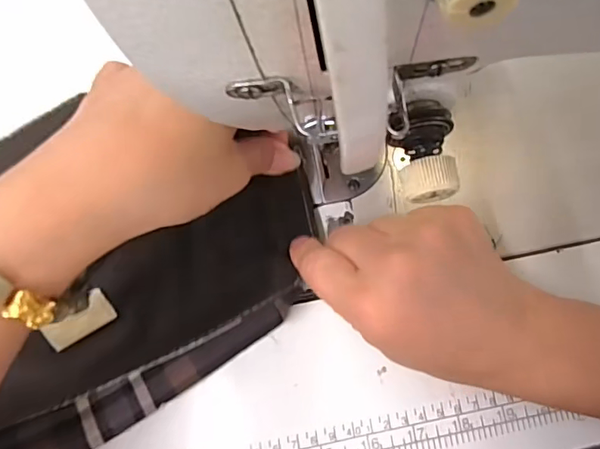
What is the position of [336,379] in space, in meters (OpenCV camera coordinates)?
(0.022, 0.087, 0.274)

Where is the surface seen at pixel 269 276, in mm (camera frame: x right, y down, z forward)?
(-14, 29, 277)

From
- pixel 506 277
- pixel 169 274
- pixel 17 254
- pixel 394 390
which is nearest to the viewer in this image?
pixel 17 254

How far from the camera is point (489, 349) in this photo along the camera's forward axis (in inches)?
8.37

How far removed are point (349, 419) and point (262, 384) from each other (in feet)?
0.172

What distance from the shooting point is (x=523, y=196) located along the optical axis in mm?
279

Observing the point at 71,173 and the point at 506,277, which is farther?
the point at 506,277

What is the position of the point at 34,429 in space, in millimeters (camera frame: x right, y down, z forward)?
(-130, 105, 281)

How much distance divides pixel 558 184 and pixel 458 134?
0.070 meters

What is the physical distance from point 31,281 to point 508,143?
25.1cm

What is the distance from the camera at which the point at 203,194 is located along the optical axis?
23.5 centimetres

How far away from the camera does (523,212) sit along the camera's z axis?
0.276 meters

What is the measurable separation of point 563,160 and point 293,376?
208 millimetres

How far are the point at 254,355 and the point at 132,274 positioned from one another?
0.263 ft

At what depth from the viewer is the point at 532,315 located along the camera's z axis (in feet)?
0.723

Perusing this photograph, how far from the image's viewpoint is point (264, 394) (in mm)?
278

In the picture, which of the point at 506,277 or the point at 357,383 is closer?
the point at 506,277

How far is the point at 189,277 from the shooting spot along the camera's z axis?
0.297 m

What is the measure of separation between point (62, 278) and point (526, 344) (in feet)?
0.640

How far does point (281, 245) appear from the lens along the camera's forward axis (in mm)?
284

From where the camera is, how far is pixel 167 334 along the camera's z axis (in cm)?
28.5

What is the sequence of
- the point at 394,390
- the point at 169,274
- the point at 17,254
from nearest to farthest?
1. the point at 17,254
2. the point at 394,390
3. the point at 169,274

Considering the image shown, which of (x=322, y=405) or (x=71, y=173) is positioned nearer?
(x=71, y=173)
